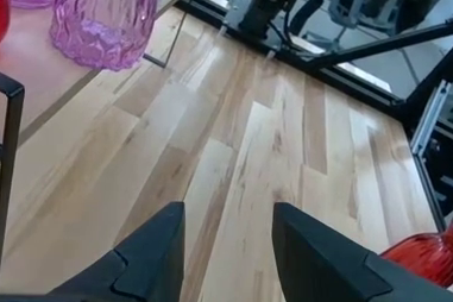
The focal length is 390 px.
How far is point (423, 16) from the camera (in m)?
2.705
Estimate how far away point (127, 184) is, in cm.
39.4
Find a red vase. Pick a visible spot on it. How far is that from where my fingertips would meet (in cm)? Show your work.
Where the fingertips would meet: at (234, 220), depth ~ 11.0 cm
Red vase: at (429, 252), depth ~ 39.5 cm
Ahead = object depth - fingertip depth = 39.5 - 11.0 = 28.5 cm
Right of the fingertips ~ 22.9 cm
Down from the fingertips ~ 8.4 cm
Total distance = sqrt(ahead**2 + right**2 + down**2) = sqrt(28.5**2 + 22.9**2 + 8.4**2) = 37.5 cm
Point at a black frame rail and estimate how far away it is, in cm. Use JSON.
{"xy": [1, 150], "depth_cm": 18.8}
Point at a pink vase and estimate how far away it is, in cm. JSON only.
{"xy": [105, 7], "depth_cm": 26.5}
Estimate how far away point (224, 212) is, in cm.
41.9
